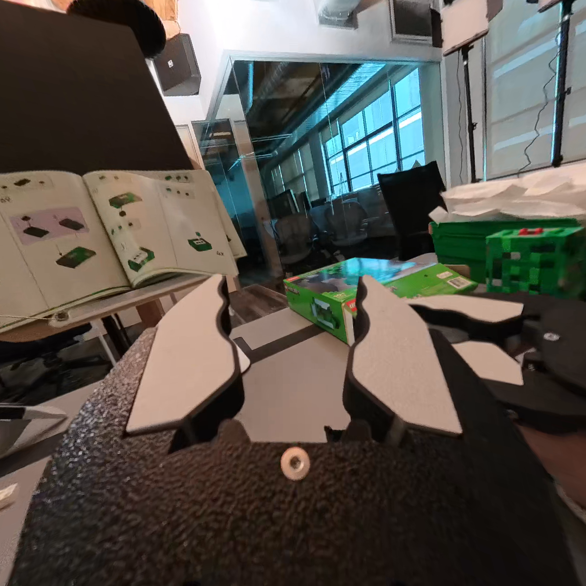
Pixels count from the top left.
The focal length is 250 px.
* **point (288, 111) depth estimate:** 4.621m
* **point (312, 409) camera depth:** 0.290m
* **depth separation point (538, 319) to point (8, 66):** 0.170m
